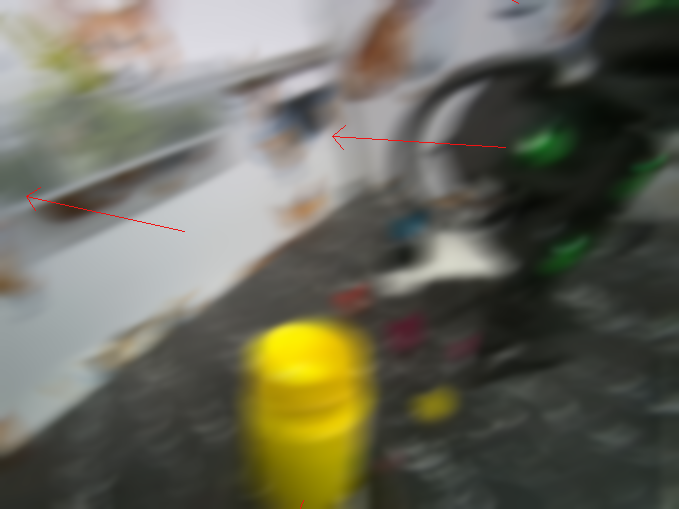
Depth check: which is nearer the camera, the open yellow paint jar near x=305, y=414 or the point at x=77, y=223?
open yellow paint jar near x=305, y=414
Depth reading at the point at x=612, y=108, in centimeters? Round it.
17
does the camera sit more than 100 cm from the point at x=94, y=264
no
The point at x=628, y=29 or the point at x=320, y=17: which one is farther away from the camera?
point at x=320, y=17
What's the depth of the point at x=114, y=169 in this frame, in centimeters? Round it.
41
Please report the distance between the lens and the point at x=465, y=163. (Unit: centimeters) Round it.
19
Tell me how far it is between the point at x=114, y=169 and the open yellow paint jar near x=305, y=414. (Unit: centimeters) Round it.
51
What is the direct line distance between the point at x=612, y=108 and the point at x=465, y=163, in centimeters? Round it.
7
